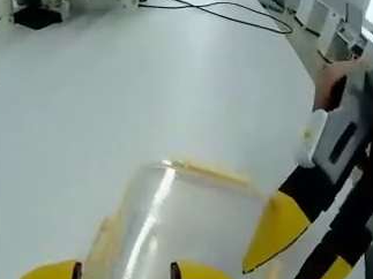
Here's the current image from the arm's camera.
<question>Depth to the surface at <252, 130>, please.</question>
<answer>about 33.4 cm</answer>
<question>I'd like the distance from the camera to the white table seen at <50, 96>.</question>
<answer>about 29.4 cm</answer>
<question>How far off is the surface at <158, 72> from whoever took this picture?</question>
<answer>about 37.9 cm</answer>
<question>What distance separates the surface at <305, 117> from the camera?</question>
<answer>about 39.6 cm</answer>
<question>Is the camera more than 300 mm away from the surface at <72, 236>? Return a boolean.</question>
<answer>false</answer>
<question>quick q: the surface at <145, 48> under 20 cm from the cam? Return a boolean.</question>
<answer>false</answer>
